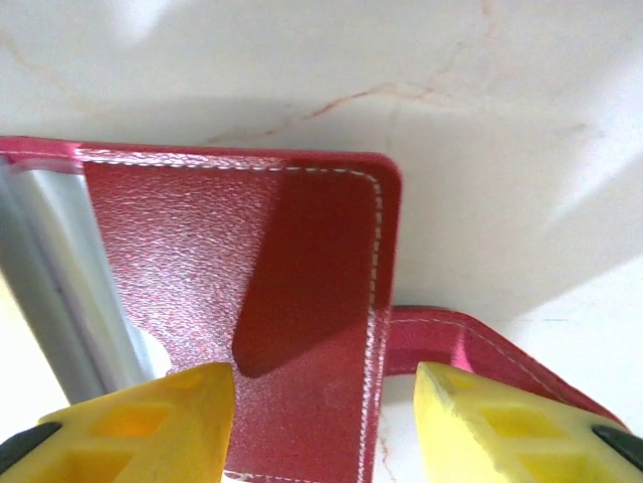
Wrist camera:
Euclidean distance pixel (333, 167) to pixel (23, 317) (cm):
8.4
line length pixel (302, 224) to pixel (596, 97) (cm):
5.8
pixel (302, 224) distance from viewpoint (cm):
7.6
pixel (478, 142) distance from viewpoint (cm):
7.5
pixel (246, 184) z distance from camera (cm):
7.3
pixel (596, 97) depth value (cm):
7.0
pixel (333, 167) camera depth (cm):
7.1
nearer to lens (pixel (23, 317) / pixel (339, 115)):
pixel (339, 115)
